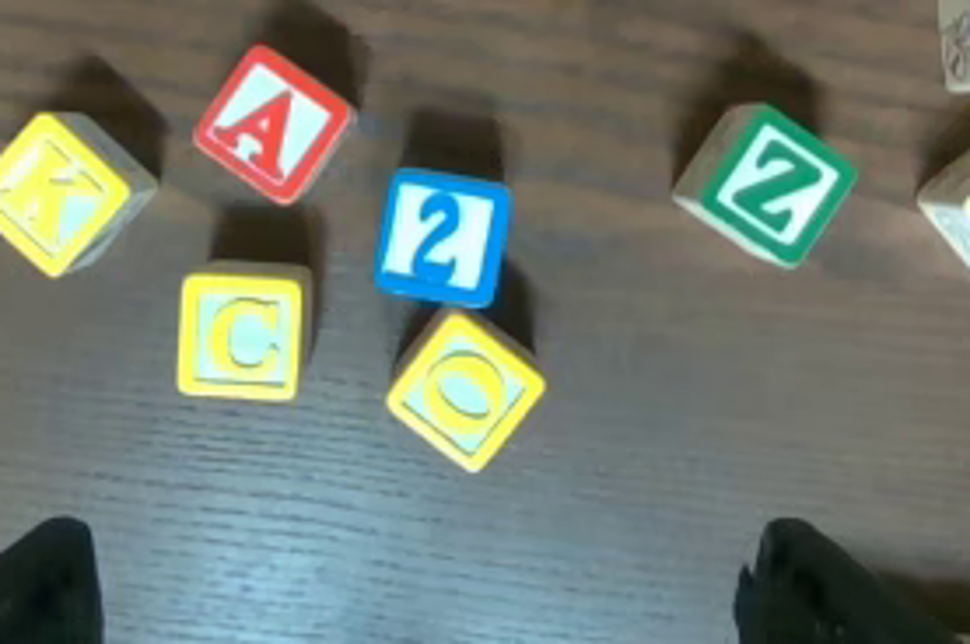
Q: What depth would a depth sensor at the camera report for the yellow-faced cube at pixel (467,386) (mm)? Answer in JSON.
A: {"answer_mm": 279}
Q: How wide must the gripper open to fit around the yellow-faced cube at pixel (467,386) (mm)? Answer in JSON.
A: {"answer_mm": 32}
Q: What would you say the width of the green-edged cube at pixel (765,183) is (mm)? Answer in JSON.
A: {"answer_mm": 35}
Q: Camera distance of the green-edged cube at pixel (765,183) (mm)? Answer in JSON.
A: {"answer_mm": 276}
